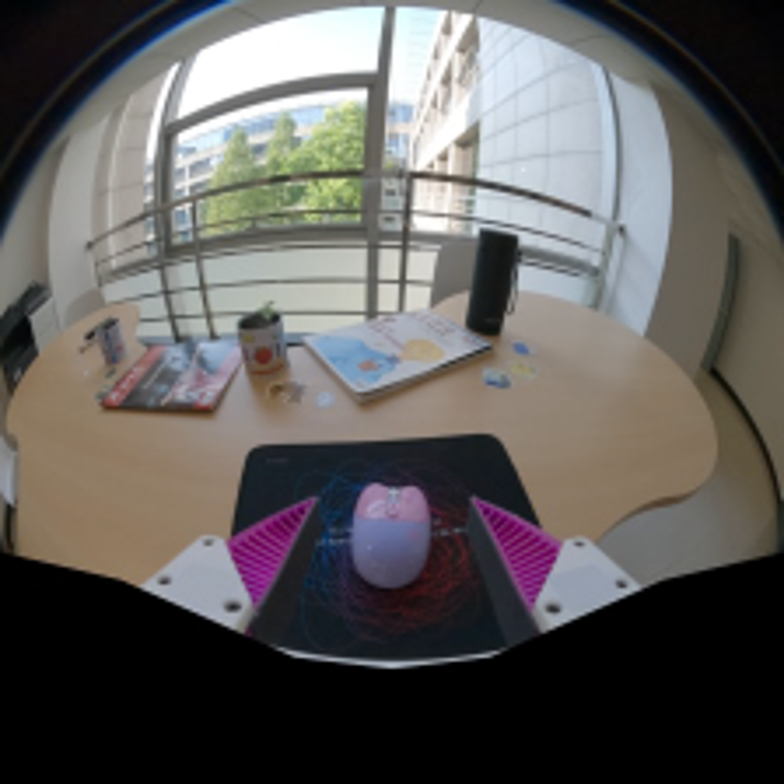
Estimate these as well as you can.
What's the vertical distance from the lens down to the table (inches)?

~10.3 inches.

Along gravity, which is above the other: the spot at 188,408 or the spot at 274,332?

The spot at 274,332.

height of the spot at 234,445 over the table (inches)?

~0.0 inches.

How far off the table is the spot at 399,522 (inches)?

~1.7 inches.

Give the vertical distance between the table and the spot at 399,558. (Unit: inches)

~1.5 inches.

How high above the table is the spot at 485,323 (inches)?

~1.0 inches.

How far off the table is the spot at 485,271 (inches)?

~5.1 inches.

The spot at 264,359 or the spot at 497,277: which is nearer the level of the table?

The spot at 264,359.

